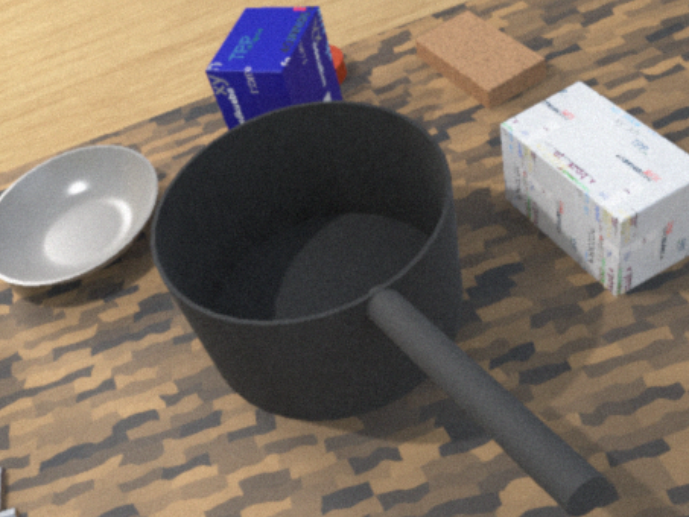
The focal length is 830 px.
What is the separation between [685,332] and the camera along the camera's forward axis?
0.553m

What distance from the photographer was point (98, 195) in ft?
2.497

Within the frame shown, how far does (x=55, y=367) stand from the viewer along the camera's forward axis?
2.094 ft

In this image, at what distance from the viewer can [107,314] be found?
665 millimetres

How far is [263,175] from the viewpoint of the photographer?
639 mm

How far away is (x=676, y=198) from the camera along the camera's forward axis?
1.766ft

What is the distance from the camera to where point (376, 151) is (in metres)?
0.617

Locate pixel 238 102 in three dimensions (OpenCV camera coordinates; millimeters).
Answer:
(-84, -123, 650)

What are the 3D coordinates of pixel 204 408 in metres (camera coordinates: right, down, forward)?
(-0.101, 0.107, 0.585)

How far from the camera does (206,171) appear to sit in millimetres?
602

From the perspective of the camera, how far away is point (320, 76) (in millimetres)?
676

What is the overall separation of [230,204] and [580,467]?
1.181ft

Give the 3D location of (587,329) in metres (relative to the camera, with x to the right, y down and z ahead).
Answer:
(0.161, 0.047, 0.569)
